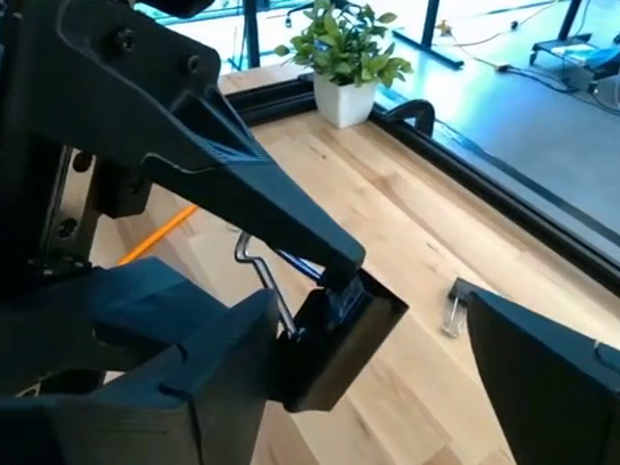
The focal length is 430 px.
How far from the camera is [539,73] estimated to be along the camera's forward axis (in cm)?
305.0

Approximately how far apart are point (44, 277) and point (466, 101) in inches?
115.80

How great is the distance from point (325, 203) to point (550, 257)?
24.8 centimetres

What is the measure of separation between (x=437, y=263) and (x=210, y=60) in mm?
346

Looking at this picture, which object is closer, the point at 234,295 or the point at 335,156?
the point at 234,295

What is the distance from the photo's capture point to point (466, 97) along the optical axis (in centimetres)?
276.0

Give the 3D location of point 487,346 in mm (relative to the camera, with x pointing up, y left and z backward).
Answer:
(-25, -39, -92)

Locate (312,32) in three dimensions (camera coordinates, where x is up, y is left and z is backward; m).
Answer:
(0.256, -0.004, -0.554)

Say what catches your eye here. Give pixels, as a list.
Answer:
- small black binder clip [332, 319]

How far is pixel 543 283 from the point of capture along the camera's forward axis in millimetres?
410

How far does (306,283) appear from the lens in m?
0.409

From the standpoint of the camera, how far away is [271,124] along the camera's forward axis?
634mm

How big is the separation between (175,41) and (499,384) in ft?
0.395

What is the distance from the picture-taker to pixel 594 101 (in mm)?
2774

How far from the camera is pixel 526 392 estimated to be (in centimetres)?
7.7

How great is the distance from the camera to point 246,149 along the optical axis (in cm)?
13.2

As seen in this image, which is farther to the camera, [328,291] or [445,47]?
[445,47]

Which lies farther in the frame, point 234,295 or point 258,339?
point 234,295
